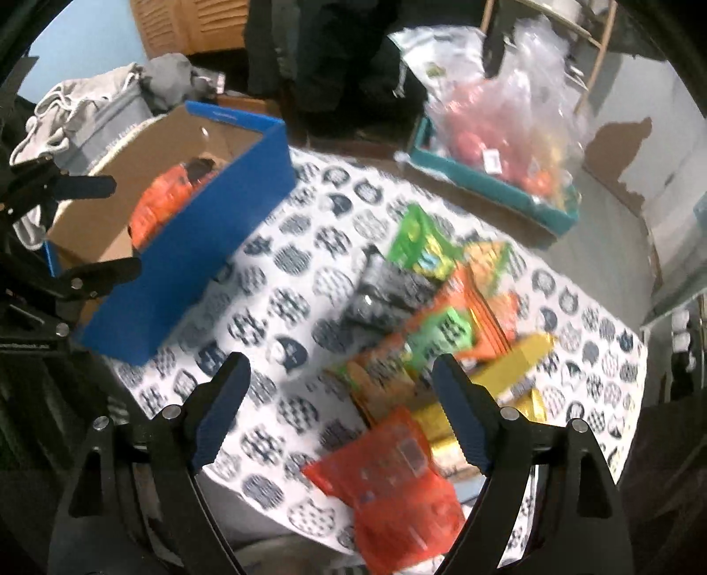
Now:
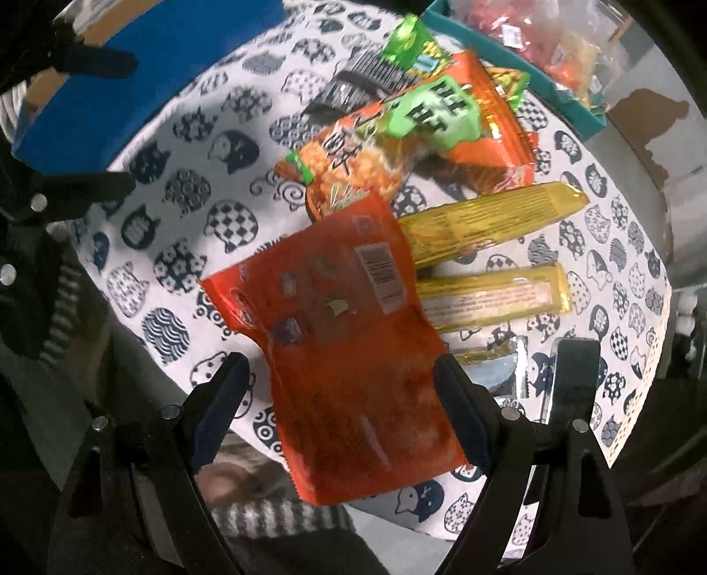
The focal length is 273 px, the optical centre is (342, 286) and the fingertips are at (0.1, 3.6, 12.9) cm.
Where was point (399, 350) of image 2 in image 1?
[426, 492]
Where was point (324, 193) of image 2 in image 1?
[368, 397]
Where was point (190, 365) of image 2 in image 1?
[286, 509]
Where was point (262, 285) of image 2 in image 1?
[348, 475]
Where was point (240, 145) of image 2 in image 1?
[292, 350]
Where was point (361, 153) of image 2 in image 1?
[393, 379]
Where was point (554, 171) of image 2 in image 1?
[532, 314]
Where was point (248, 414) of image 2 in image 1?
[333, 533]
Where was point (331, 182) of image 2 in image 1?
[372, 393]
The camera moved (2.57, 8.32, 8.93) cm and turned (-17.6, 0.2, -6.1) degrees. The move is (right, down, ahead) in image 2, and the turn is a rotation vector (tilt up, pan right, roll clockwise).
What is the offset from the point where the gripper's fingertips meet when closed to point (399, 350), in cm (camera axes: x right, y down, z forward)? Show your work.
Match in image 1: (426, 492)
Lens distortion: too large to triangulate
Depth ≈ 11.0 cm
Right of the camera ≈ 2.4 cm
Down from the camera ≈ 2.7 cm
Offset = (right, down, depth) − fingertips = (2.4, 2.7, 11.0) − (0.1, 3.6, 12.9) = (2.3, -0.9, -1.9) cm
Between the fingers? maybe
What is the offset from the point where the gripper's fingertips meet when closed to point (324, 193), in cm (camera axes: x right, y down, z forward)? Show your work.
Match in image 1: (368, 397)
Lens distortion: too large to triangulate
Depth ≈ 15.7 cm
Right of the camera ≈ -1.0 cm
Down from the camera ≈ -5.5 cm
Offset = (right, down, depth) − fingertips = (-1.0, -5.5, 15.7) − (0.1, 3.6, 12.9) = (-1.1, -9.1, 2.8) cm
Between the fingers? no
